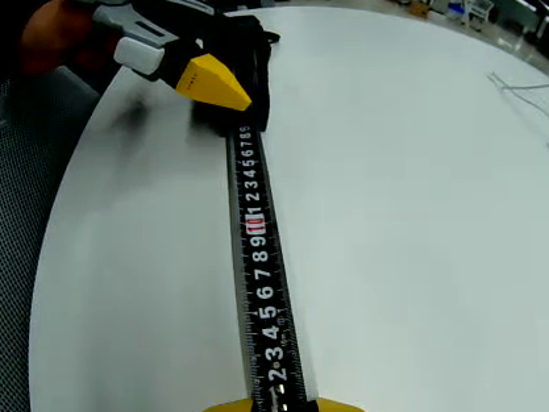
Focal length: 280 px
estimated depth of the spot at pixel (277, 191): 6.9 in
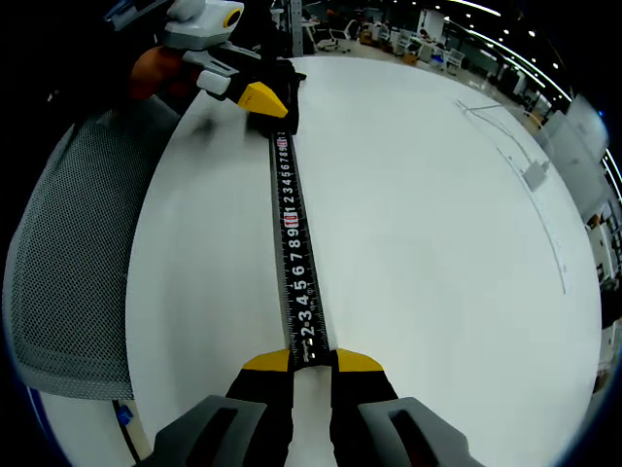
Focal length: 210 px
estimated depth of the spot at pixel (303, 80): 10.9 in
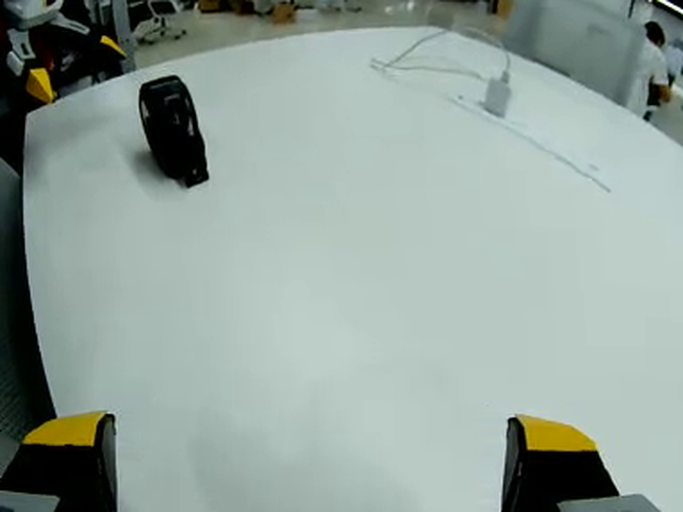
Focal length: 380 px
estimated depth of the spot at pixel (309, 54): 22.5 in
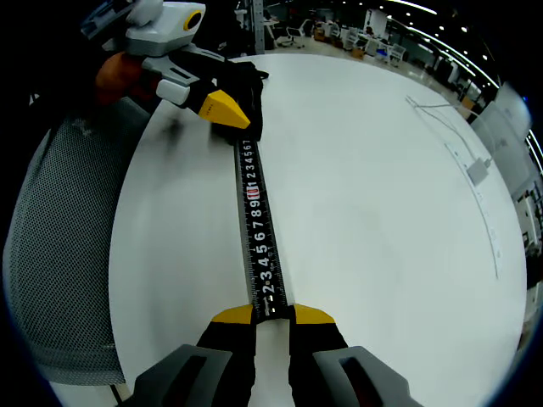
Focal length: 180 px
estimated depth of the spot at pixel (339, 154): 7.0 in
